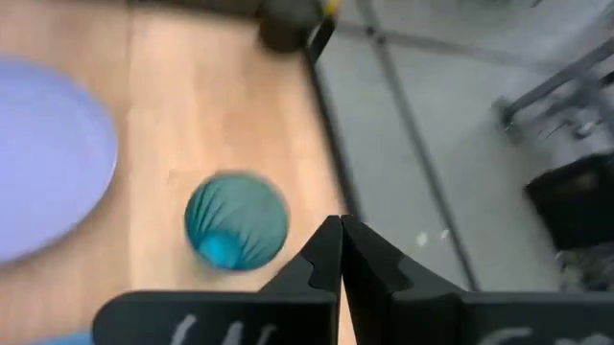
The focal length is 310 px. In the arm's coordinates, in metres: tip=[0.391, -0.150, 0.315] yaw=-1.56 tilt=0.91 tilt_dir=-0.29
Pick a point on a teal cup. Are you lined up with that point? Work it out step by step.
Teal cup: pixel (235, 217)
Going straight down, the gripper lands at: (224, 306)
Error right in the picture ≈ -0.016 m, after correcting for the viewing angle (in raw pixels, the point is right of the landing spot)
Error up in the picture ≈ 0.057 m
Picture right, in the arm's axes = (cos(yaw), sin(yaw)) = (cos(-1.56), sin(-1.56)) = (0.011, -1.000)
Picture up, in the arm's axes = (-sin(yaw), cos(yaw)) = (1.000, 0.011)
Move = error right × picture right + error up × picture up = -0.016 × (0.011, -1.000) + 0.057 × (1.000, 0.011) = (0.057, 0.017) m
Goal = tip + move = (0.391, -0.150) + (0.057, 0.017) = (0.448, -0.133) m
Length of the move = √(0.057² + 0.017²) = 0.059 m
Lined up (within 0.02 m)? 0.059 ≥ 0.02, so no
